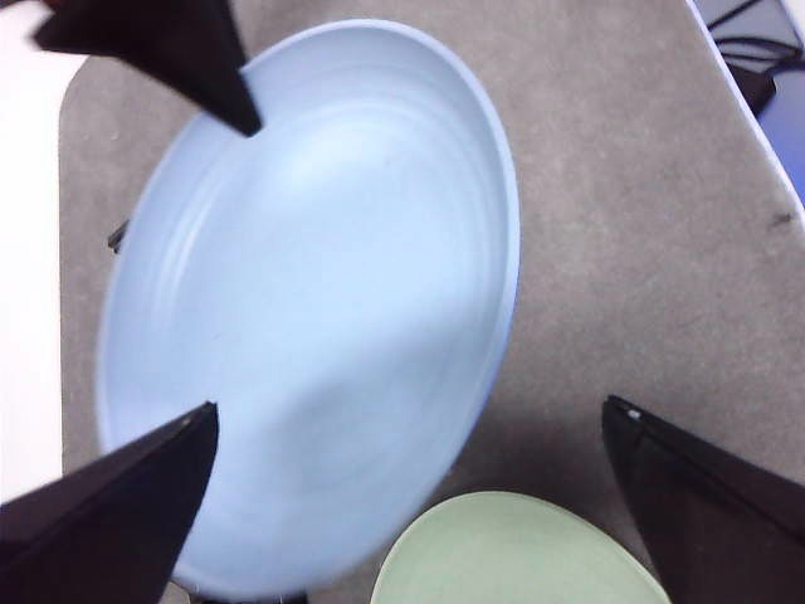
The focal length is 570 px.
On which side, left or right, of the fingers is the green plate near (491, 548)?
Right
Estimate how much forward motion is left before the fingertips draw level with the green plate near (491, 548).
145 millimeters
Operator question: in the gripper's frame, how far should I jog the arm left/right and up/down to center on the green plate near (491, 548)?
Right by 45 millimeters / down by 176 millimeters
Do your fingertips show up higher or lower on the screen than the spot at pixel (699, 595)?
Higher
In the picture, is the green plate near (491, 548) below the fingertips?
Yes
